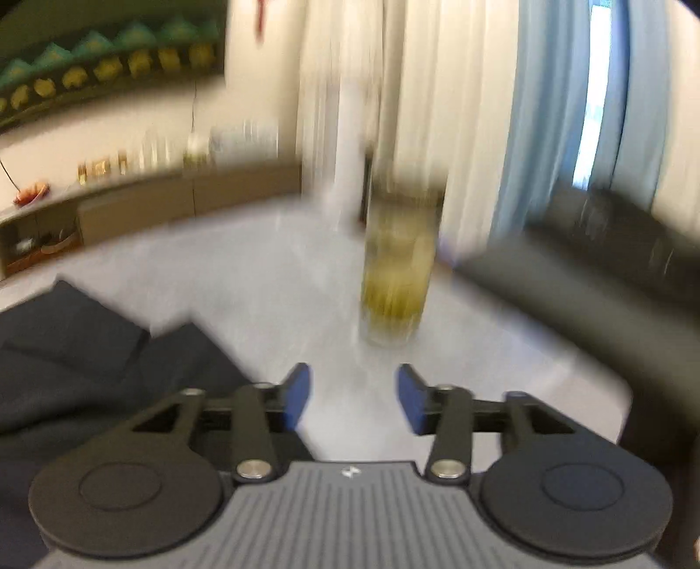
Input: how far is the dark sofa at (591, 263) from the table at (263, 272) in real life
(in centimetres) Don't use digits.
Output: Seventy-four centimetres
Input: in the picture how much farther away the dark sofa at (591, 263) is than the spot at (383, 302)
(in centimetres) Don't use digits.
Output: Thirty-four centimetres
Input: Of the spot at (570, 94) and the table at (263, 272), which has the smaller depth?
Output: The table at (263, 272)
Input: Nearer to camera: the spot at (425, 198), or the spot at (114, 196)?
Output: The spot at (425, 198)
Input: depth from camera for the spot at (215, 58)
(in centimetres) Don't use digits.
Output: One hundred twenty-nine centimetres
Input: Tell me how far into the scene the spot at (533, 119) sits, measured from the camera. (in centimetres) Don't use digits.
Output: One hundred sixteen centimetres
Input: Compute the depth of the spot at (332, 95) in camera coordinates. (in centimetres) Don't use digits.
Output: One hundred fifty-two centimetres
